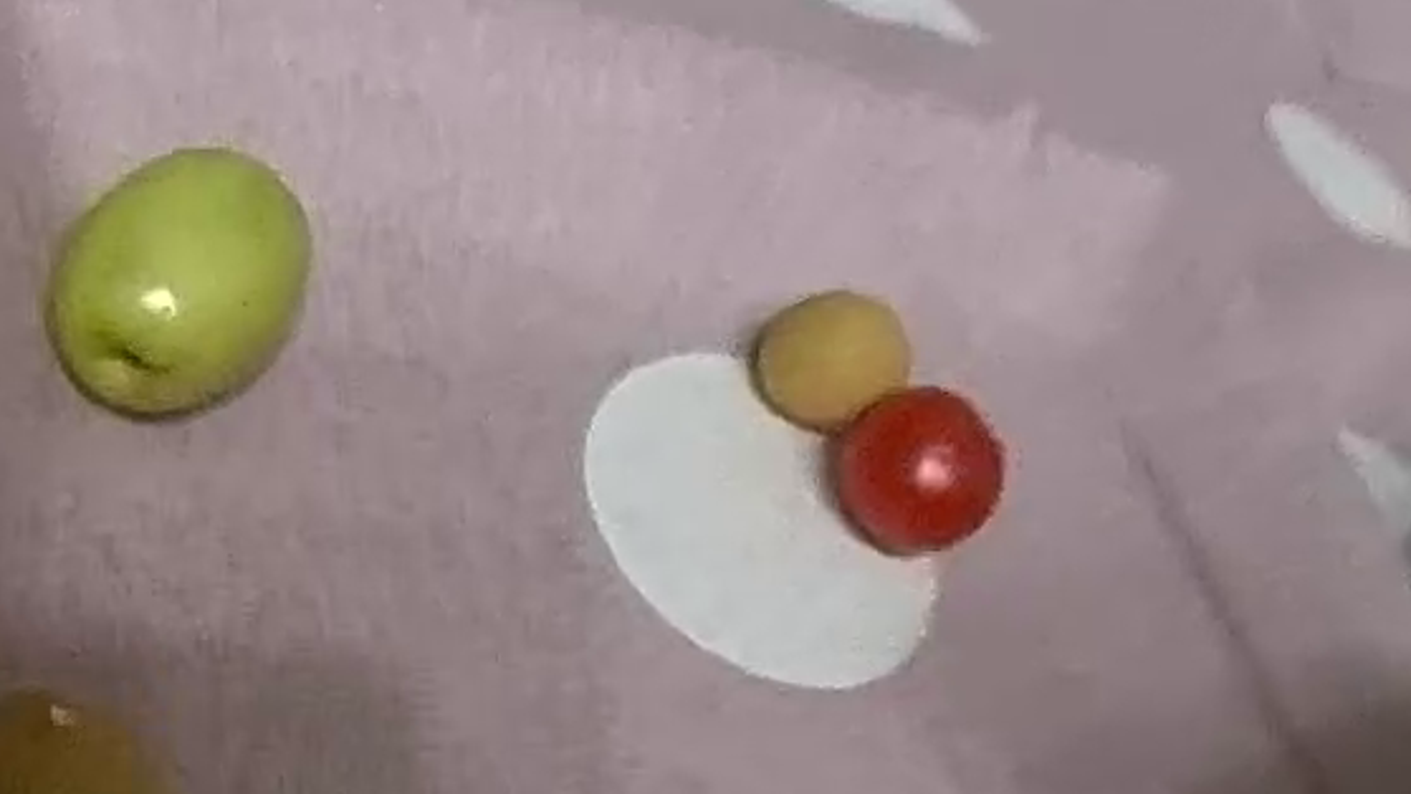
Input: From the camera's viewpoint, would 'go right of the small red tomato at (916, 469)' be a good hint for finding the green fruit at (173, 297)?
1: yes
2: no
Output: 2
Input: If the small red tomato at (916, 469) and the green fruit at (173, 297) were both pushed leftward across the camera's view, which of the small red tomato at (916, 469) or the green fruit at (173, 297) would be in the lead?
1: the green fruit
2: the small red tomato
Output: 1
